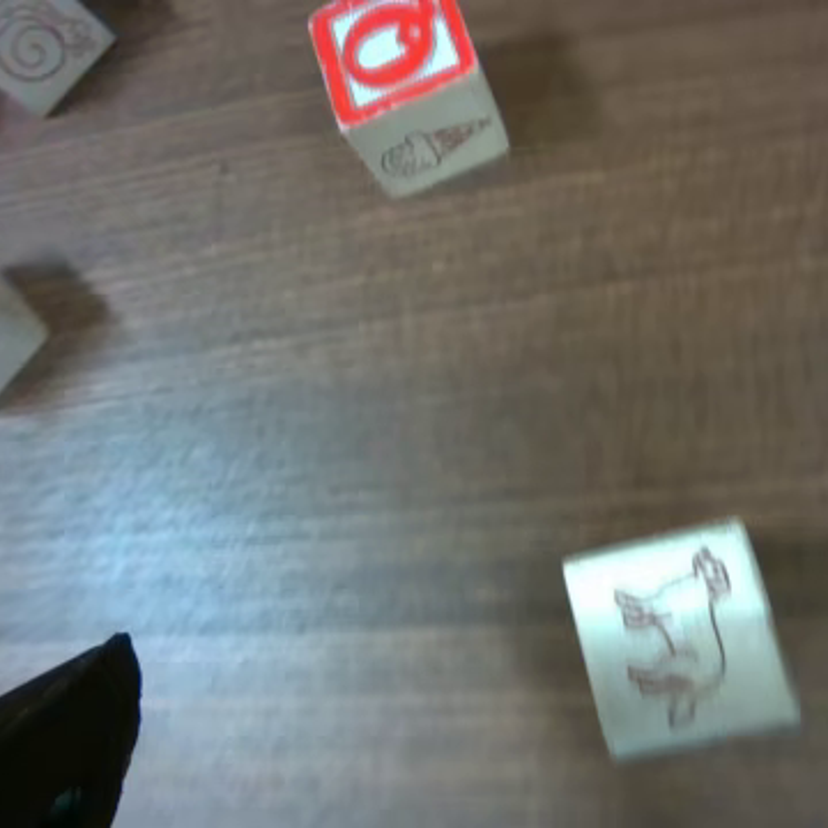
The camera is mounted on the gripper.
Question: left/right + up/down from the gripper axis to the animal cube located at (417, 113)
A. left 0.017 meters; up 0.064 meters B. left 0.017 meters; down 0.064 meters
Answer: A.

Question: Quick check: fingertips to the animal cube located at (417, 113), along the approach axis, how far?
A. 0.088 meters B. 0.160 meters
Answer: A.

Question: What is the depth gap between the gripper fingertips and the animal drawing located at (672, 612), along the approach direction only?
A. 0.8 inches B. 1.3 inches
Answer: A.

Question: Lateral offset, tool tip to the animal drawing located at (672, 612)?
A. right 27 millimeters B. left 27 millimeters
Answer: A.

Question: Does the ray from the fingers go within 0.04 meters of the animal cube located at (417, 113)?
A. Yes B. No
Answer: B.

